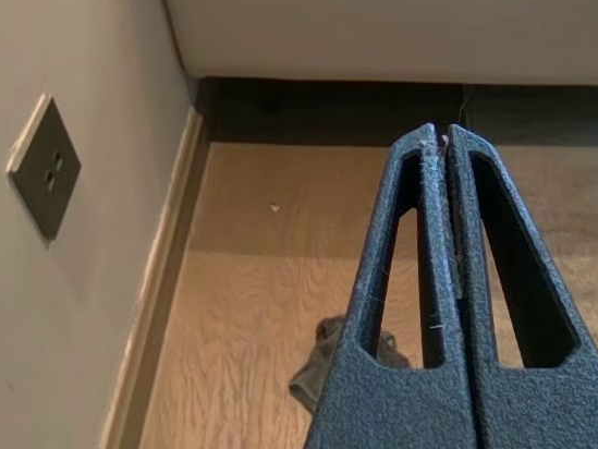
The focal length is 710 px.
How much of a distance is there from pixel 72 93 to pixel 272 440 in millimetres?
434

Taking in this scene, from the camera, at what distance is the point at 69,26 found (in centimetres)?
63.2

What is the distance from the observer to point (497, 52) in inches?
35.70

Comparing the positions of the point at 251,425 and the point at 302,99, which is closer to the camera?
the point at 251,425

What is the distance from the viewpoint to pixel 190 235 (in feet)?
3.300

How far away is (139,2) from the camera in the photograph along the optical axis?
81.4 centimetres

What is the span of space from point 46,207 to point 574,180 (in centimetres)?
73.8

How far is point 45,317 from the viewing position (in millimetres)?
610

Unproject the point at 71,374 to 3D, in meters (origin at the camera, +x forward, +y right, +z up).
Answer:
(0.666, -0.200, -0.133)

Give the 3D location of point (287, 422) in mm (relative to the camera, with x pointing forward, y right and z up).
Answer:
(832, -12, -226)

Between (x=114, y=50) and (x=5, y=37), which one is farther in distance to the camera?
(x=114, y=50)

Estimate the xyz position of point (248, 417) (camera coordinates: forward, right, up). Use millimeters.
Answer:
(840, -55, -222)

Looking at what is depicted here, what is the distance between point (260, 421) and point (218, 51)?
0.470m

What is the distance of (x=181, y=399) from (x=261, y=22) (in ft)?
1.540

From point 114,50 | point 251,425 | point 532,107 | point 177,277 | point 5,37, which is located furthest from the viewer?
point 532,107

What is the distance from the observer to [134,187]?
2.689 ft

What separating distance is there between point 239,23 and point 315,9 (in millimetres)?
101

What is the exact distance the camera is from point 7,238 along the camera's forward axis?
21.41 inches

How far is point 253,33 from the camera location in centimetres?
91.7

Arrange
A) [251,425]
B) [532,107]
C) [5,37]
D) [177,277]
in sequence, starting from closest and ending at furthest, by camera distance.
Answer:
1. [5,37]
2. [251,425]
3. [177,277]
4. [532,107]

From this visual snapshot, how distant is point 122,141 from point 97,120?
7.4 cm

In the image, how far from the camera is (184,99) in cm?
102.7

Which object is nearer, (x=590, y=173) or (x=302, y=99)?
(x=590, y=173)
